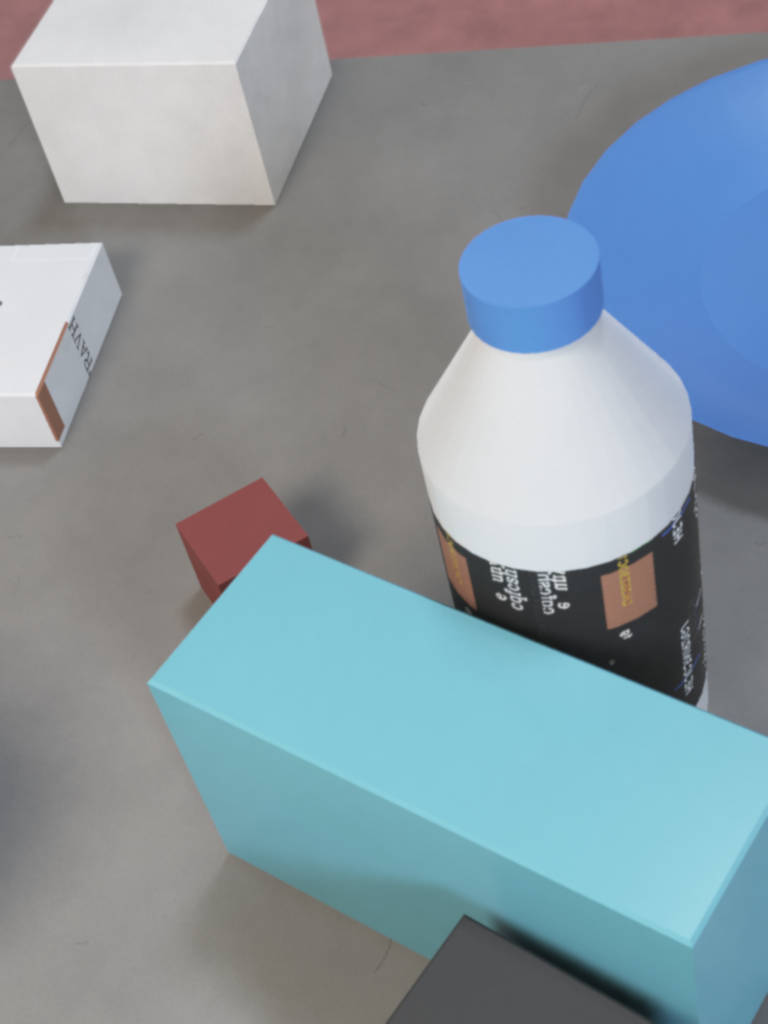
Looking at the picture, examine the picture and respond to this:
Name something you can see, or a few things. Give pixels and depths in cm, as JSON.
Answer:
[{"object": "bottle", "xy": [566, 466], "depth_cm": 36.4}]

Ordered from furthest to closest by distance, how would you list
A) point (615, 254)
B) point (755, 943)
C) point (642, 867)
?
point (615, 254) → point (755, 943) → point (642, 867)

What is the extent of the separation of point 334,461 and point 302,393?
0.121 feet

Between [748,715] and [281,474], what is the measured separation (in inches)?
7.01

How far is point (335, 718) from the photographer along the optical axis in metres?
0.382

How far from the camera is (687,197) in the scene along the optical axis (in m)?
0.595

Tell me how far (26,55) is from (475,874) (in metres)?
0.399

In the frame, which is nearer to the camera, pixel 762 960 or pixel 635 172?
pixel 762 960

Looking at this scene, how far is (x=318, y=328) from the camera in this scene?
59.9 centimetres

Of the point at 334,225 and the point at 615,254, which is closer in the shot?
the point at 615,254

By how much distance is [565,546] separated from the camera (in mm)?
373

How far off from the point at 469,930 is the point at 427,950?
0.060 m

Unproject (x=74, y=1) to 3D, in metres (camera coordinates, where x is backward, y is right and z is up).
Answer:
(-0.653, -0.122, 0.200)

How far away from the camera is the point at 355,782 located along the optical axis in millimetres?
370

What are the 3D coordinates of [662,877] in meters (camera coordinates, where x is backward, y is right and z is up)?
(-0.341, 0.057, -0.075)

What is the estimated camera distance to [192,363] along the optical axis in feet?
1.962

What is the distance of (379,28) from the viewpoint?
7.329ft

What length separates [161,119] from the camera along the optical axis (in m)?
0.632
